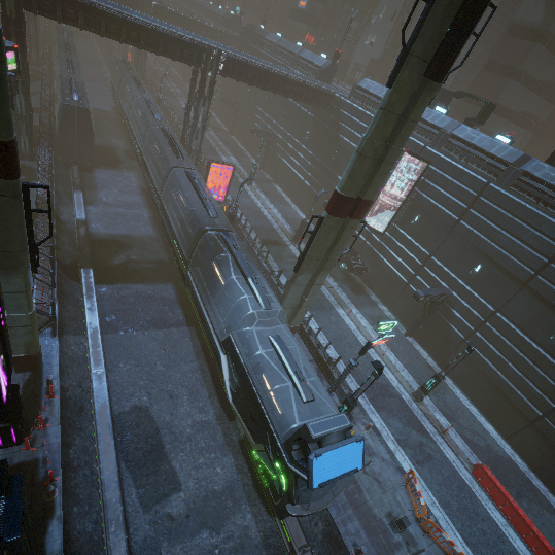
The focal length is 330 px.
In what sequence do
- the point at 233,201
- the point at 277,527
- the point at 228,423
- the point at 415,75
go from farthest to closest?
the point at 233,201 → the point at 228,423 → the point at 277,527 → the point at 415,75

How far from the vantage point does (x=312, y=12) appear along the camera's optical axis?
173ft

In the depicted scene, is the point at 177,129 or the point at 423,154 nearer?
the point at 423,154

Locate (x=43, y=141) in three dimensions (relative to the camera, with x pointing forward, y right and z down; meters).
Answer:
(29.14, -20.97, -12.10)

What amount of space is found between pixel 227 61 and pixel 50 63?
112 ft

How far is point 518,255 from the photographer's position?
2135 cm

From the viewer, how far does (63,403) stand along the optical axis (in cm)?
1366

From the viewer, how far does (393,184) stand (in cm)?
2890

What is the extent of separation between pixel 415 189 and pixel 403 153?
3.13 m

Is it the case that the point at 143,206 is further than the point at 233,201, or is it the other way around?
the point at 233,201

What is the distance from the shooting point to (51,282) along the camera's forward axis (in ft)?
57.5

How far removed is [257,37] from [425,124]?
3342 centimetres

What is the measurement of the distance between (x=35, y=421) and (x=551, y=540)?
25.5 meters

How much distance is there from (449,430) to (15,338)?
23730mm

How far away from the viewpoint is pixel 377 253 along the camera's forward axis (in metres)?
30.2

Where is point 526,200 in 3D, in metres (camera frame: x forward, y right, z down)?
(21.46, 15.29, -4.68)

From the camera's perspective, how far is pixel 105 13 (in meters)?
23.1

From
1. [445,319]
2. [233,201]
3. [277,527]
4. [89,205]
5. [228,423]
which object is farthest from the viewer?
[233,201]

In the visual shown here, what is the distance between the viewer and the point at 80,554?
1048cm

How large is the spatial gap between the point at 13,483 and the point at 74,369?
312 inches

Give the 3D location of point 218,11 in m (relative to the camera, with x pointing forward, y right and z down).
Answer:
(59.70, -10.41, -46.10)

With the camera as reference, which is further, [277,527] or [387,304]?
[387,304]

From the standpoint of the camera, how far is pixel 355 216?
16.5 metres
